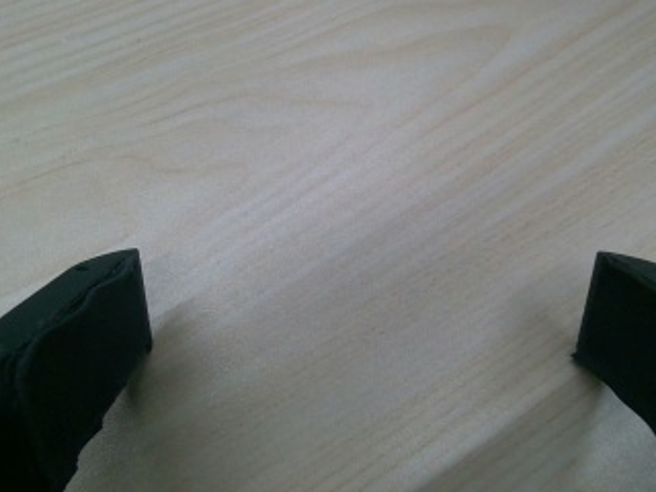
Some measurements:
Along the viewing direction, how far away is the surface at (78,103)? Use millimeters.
128
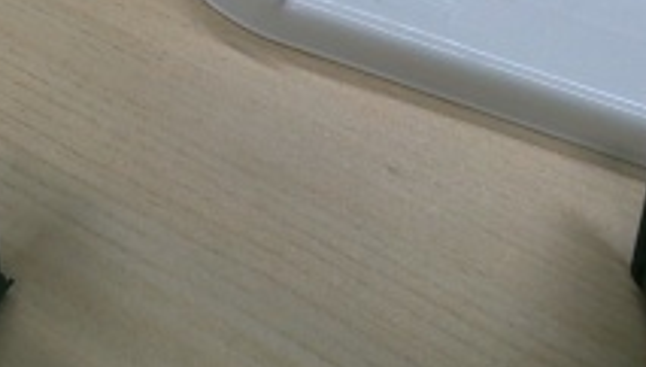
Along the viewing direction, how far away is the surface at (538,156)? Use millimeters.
109
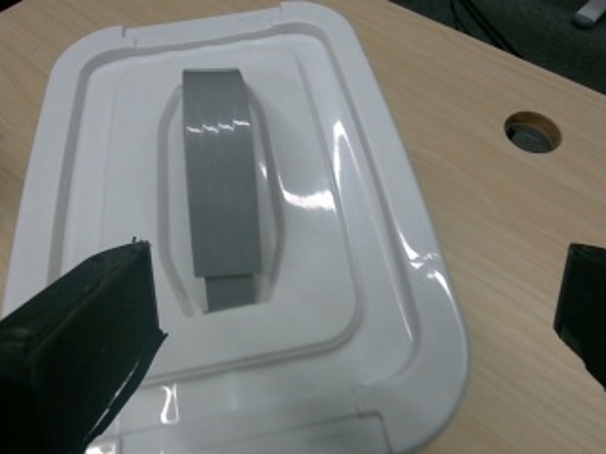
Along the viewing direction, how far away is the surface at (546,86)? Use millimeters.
386
